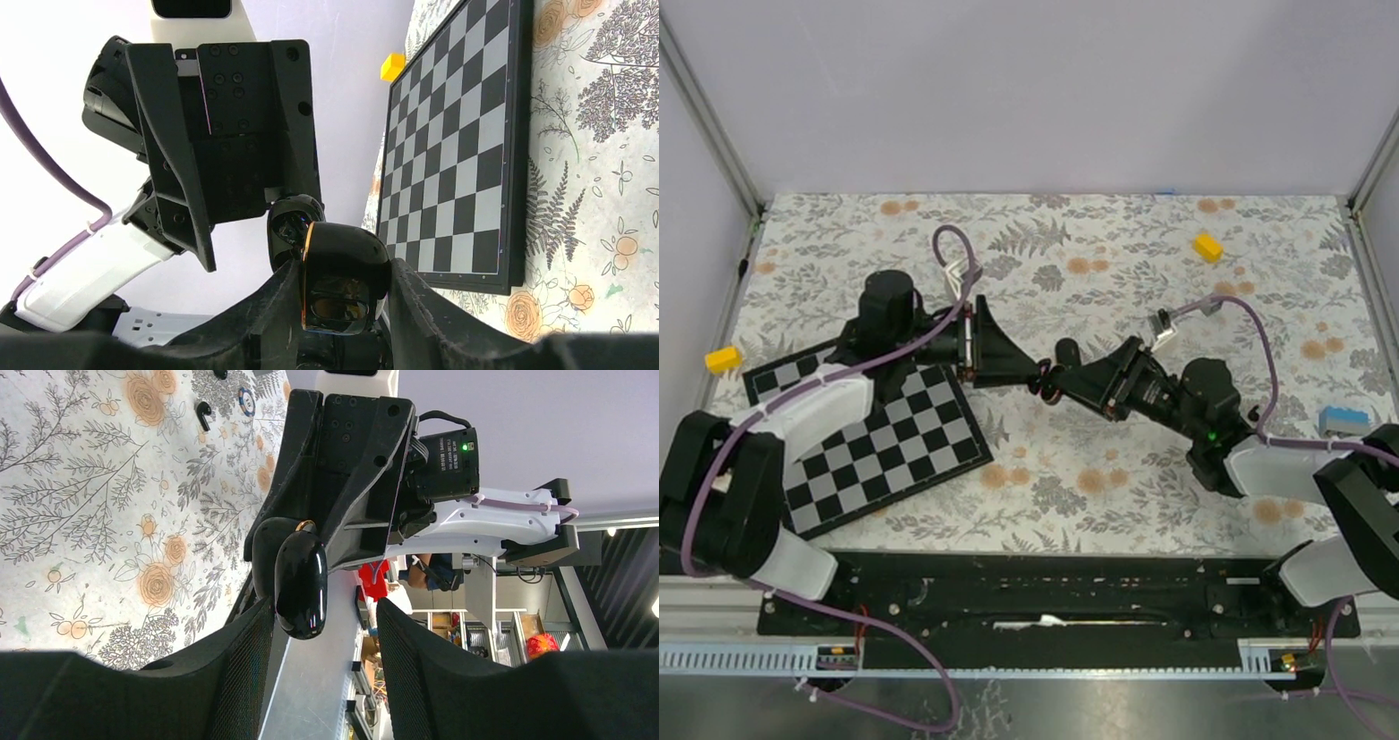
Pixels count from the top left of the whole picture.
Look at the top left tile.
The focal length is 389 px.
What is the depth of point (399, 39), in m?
0.69
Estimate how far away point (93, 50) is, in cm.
61.0
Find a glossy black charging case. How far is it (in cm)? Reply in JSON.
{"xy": [344, 263], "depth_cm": 13.0}
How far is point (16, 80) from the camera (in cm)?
60.6
